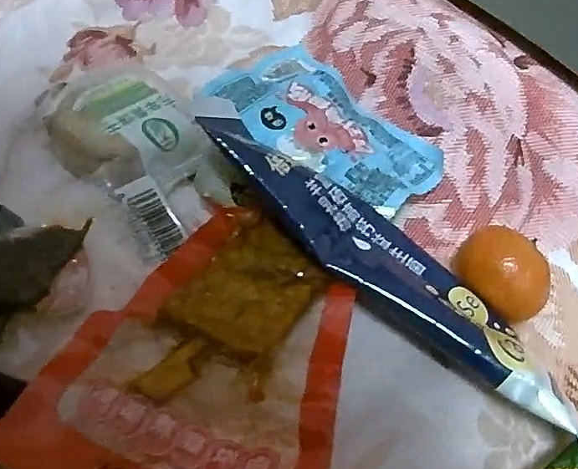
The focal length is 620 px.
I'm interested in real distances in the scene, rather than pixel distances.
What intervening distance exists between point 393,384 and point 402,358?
0.037 feet

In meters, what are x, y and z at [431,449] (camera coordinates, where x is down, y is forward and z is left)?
(0.064, 0.180, -0.045)

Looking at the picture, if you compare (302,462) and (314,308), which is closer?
(302,462)

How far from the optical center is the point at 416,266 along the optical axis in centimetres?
20.9

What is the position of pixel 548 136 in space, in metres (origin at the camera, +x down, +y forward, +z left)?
(-0.044, 0.237, -0.105)

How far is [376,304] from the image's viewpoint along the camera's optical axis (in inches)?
7.72

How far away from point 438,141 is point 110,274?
5.65 inches

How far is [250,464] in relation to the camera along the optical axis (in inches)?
5.15

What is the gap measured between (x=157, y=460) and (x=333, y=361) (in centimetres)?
6.3

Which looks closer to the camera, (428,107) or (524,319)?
(524,319)

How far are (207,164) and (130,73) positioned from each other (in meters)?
0.053

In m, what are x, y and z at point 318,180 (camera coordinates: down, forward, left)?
(-0.020, 0.221, -0.011)

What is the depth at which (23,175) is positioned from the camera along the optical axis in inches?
8.27

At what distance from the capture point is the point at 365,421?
0.180 m

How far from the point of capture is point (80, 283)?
184mm

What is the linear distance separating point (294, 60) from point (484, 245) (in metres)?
0.114

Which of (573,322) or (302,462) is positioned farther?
(573,322)

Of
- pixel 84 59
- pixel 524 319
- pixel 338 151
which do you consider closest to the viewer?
pixel 524 319

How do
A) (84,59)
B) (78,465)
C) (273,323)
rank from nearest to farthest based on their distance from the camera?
(78,465), (273,323), (84,59)

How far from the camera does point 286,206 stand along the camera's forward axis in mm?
202

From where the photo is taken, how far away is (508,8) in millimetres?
241

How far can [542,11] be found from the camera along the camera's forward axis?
9.07 inches

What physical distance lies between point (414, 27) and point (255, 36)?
74mm
